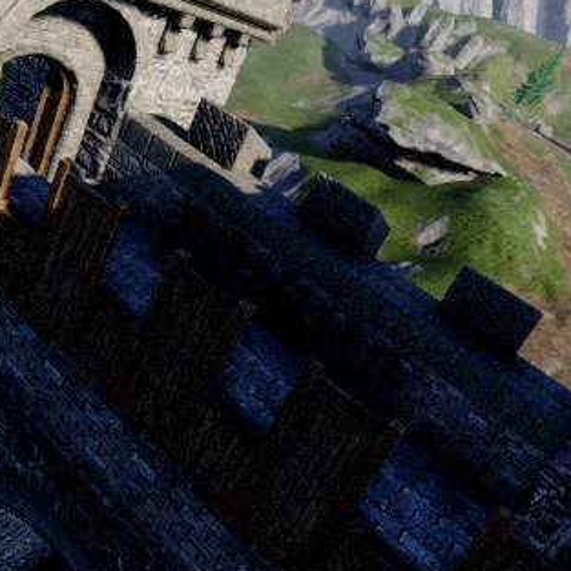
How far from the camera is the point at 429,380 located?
9.32m

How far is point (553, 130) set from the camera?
77790 mm

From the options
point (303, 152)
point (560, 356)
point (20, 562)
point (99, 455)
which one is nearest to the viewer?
point (99, 455)

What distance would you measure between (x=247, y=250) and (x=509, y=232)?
3701 centimetres

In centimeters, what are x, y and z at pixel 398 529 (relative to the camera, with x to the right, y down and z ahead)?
(114, 242, 618)

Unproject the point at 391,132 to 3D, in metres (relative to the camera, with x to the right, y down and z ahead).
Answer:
(9.02, -13.26, 48.65)

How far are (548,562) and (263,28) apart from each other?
11.7m

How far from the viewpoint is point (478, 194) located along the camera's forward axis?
45903 mm

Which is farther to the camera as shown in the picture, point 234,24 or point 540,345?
point 540,345

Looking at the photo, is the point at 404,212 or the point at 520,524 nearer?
the point at 520,524

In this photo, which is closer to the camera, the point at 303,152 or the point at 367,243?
the point at 367,243

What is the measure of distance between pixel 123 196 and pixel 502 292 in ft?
24.8

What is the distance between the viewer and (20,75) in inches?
600

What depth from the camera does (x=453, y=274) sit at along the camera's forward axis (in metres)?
38.8

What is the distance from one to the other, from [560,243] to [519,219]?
5.40 meters

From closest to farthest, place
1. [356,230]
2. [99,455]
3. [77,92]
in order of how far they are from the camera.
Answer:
1. [99,455]
2. [356,230]
3. [77,92]

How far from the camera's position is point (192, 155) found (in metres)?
11.1

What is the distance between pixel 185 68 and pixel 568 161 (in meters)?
63.8

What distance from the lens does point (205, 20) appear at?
38.6 feet

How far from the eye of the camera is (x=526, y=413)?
341 inches

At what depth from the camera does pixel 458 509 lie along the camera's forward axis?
28.4ft

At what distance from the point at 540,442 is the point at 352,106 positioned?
50.8 metres

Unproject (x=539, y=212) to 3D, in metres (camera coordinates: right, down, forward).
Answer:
(21.37, -6.40, 48.92)
